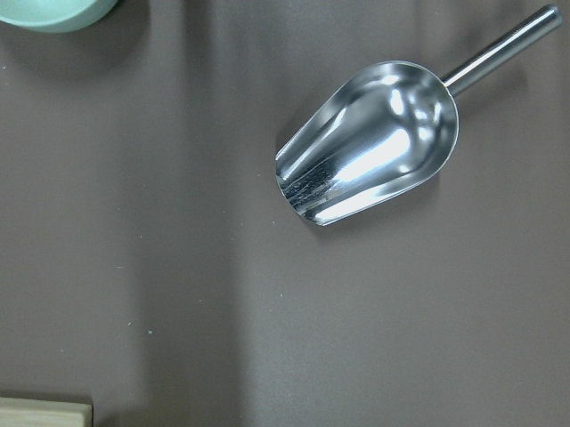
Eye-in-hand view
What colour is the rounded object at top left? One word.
Green
Find the real distance, not the image one, between the scoop at pixel (370, 143) and point (388, 78).
51 mm.
Along the viewing direction, how far away is point (388, 78)?
318 mm.
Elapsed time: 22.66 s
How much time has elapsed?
The elapsed time is 22.66 s.
For this image, determine the depth of the scoop at pixel (370, 143).
328 mm.
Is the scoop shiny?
Yes, it's shiny.
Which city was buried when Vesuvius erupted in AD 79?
Pompeii was buried by the eruption, as was nearby Herculaneum.
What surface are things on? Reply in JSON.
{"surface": "plain, smooth grey-brown surface"}
